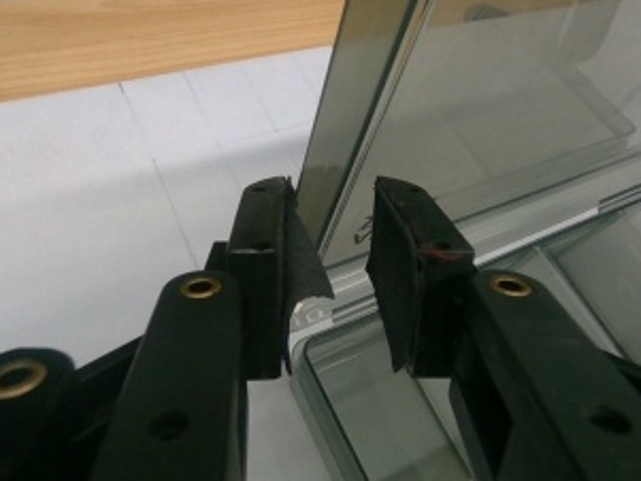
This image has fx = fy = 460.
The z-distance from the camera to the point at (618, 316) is 8.0 inches.
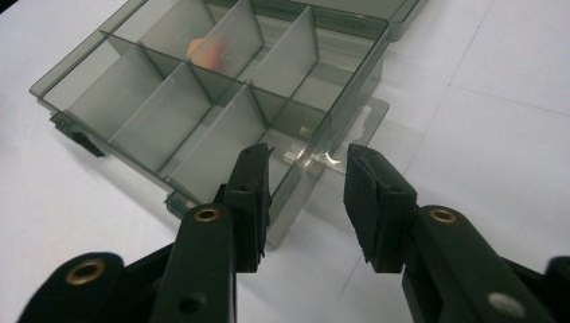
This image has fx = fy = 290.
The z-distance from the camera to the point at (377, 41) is 5.6 inches.
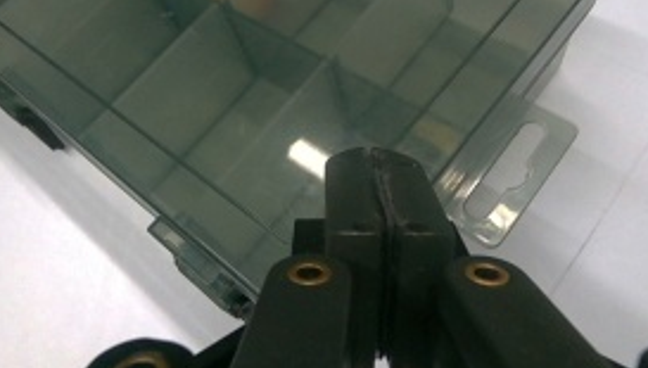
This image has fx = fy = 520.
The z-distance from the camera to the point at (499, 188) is 5.1 inches.
